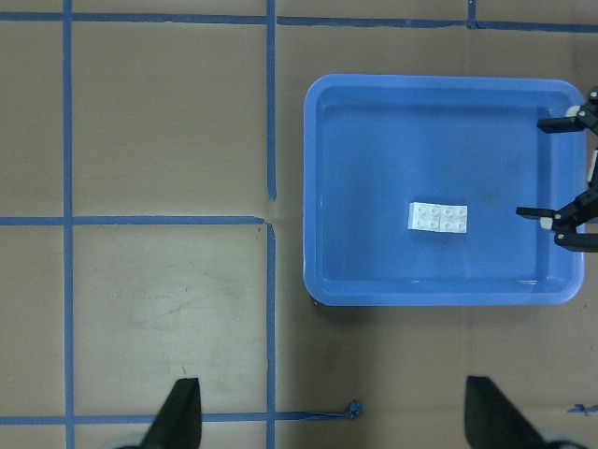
* **the surface at (498, 79) depth from viewpoint (centimetres):** 50.3
* **sensor-to-surface at (534, 346) distance (centimetres):** 54.4
* **est. distance the surface at (379, 369) to the surface at (498, 79) (centimetres):** 37.3
